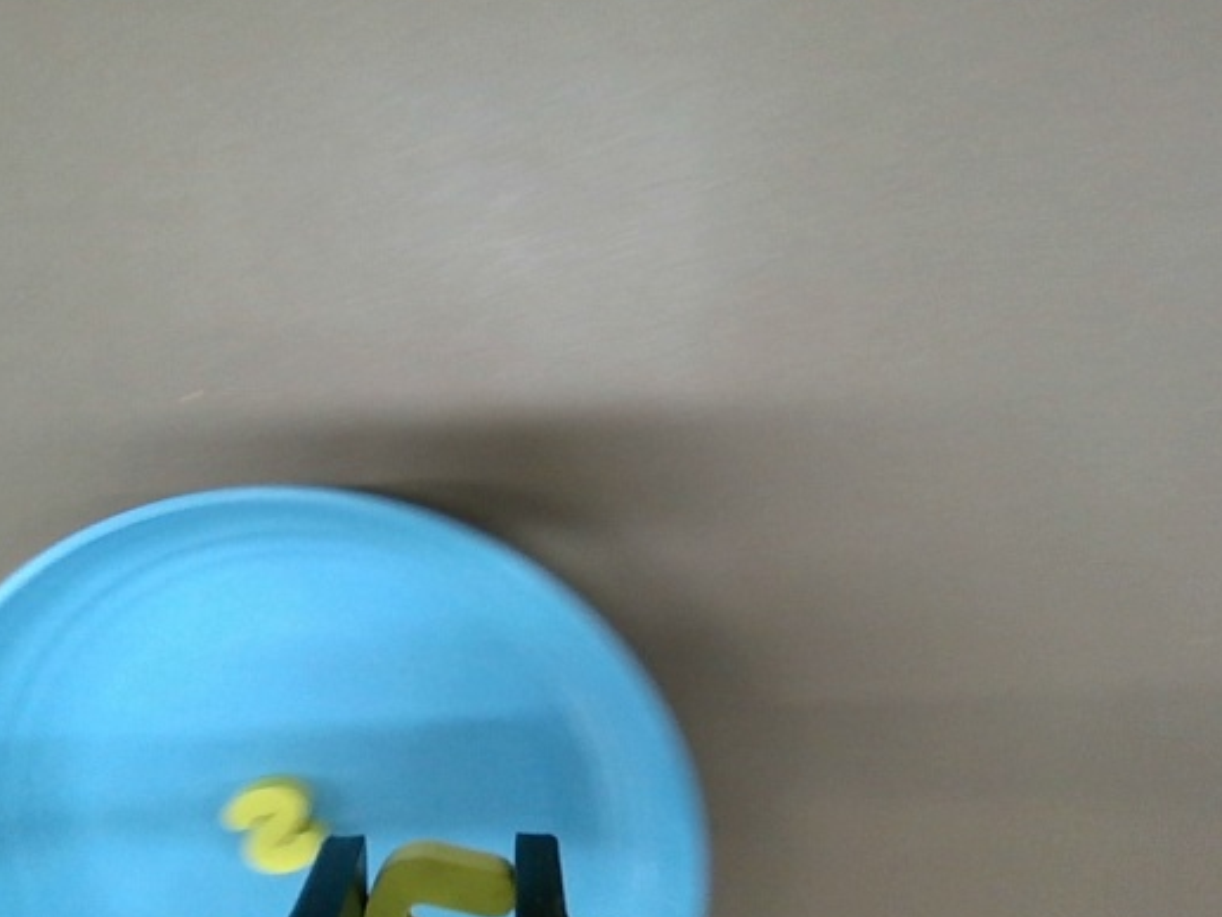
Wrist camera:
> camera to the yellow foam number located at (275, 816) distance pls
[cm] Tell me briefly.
Somewhere near 23.2 cm.
